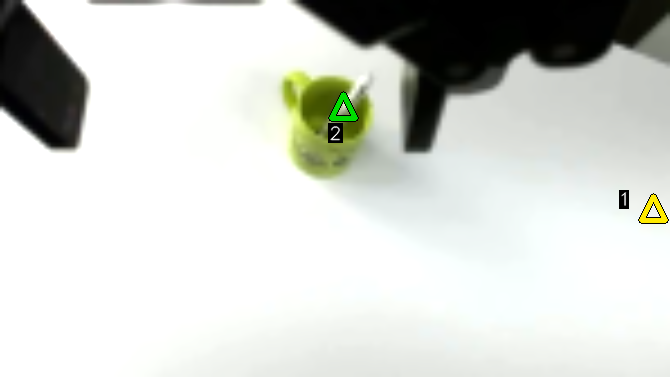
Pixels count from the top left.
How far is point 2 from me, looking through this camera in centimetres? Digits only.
66.6
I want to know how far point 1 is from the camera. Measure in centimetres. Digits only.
80.0
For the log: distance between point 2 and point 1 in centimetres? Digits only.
46.3
